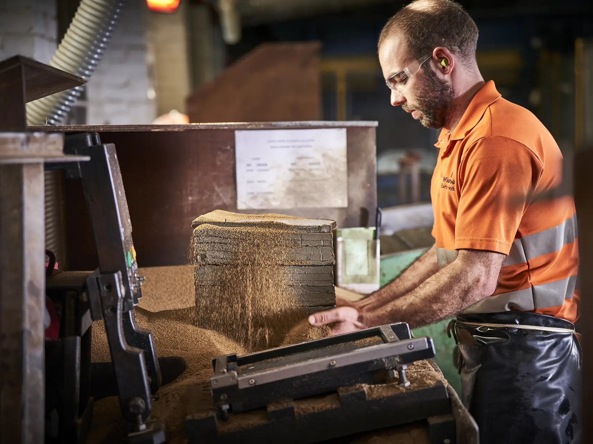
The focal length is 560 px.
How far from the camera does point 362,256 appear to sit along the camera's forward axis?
2.60 meters

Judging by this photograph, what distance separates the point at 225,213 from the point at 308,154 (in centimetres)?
49

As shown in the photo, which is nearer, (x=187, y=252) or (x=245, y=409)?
(x=245, y=409)

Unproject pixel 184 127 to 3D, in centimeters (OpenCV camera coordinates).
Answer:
(-47, -40, 236)

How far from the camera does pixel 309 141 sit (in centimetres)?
240

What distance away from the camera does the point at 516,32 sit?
460 inches

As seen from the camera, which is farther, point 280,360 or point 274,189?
point 274,189

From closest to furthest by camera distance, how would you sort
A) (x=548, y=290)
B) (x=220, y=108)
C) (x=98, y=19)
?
(x=548, y=290)
(x=98, y=19)
(x=220, y=108)

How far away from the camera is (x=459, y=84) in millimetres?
1893

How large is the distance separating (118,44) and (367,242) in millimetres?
4211

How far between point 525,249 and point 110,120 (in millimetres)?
4683

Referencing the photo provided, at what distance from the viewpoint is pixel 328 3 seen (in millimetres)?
9364

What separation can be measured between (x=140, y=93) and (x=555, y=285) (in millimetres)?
4908

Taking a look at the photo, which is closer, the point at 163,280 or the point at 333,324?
the point at 333,324

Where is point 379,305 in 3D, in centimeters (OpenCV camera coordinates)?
(29, 29, 191)

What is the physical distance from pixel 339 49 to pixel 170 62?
487 cm

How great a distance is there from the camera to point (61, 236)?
235 cm

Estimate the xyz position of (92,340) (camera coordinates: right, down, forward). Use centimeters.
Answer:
(-65, 38, 179)

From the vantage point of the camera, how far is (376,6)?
1136cm

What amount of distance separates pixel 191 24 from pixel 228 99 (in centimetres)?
454

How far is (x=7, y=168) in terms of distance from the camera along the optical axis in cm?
115

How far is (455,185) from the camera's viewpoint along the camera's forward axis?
5.90 feet

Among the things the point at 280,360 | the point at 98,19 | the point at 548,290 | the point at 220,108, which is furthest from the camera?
the point at 220,108
